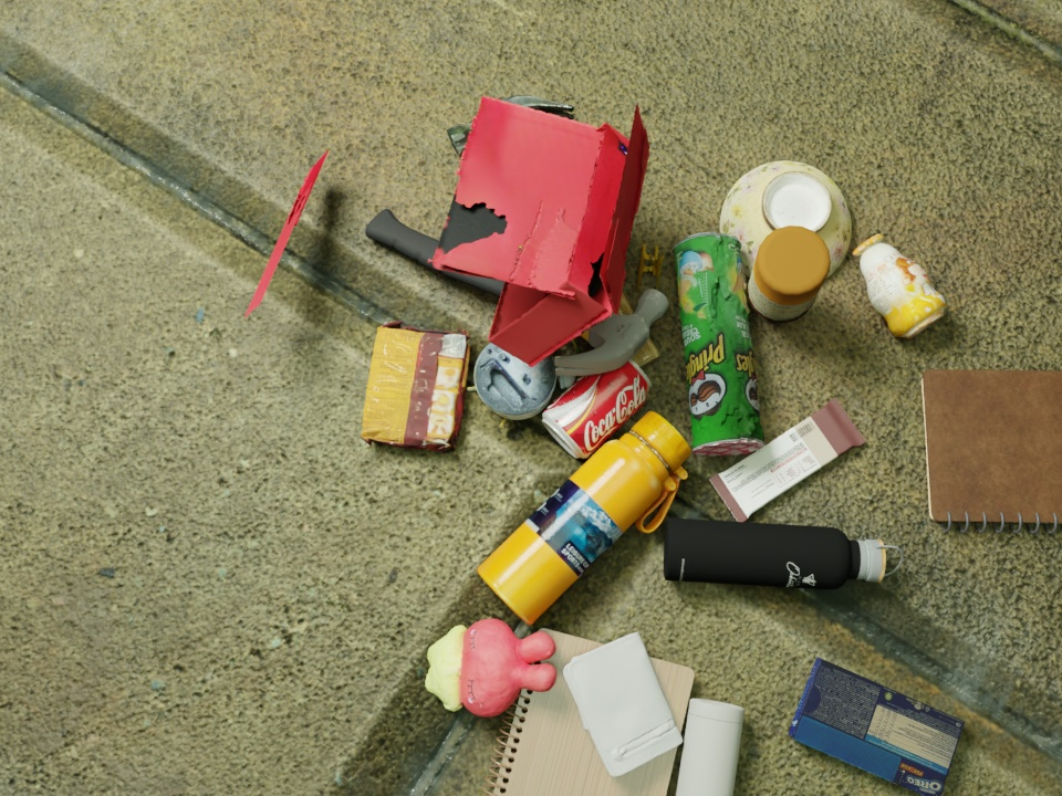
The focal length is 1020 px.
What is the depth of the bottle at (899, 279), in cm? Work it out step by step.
Edge pixels: (864, 240), (925, 328)
Physical size across the view ~ 11.1 cm
Apparent size = sqrt((925 - 864)**2 + (328 - 240)**2) = 107 px
Depth = focal length * physical size / apparent size = 1020 * 11.1 / 107 = 105.8 cm
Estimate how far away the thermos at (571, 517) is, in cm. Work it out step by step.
Edge pixels: (506, 605), (682, 436)
Physical size across the view ~ 24.0 cm
Apparent size = sqrt((682 - 506)**2 + (605 - 436)**2) = 244 px
Depth = focal length * physical size / apparent size = 1020 * 24.0 / 244 = 100.3 cm
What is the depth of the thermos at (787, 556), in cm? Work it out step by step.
Edge pixels: (663, 549), (885, 561)
Physical size across the view ~ 21.8 cm
Apparent size = sqrt((885 - 663)**2 + (561 - 549)**2) = 222 px
Depth = focal length * physical size / apparent size = 1020 * 21.8 / 222 = 100.2 cm
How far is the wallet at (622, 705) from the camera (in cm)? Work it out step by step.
Edge pixels: (598, 647), (646, 763)
Physical size across the view ~ 11.9 cm
Apparent size = sqrt((646 - 598)**2 + (763 - 647)**2) = 126 px
Depth = focal length * physical size / apparent size = 1020 * 11.9 / 126 = 96.3 cm
